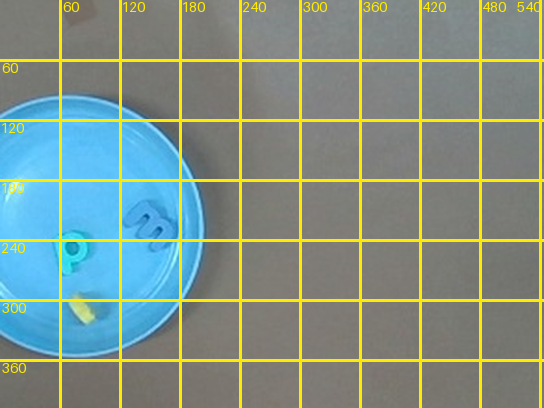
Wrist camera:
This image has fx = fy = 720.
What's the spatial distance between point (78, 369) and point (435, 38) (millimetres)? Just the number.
375
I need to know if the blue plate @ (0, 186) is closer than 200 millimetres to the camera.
no
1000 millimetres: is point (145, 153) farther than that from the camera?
no
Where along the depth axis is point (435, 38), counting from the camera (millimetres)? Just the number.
559
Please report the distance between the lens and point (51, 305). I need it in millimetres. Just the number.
546
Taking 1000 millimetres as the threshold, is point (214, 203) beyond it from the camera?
no
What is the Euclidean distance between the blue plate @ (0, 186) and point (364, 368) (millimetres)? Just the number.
319
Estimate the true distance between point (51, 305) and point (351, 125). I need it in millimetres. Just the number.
270
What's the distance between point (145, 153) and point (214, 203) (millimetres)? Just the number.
65
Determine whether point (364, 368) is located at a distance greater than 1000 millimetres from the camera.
no
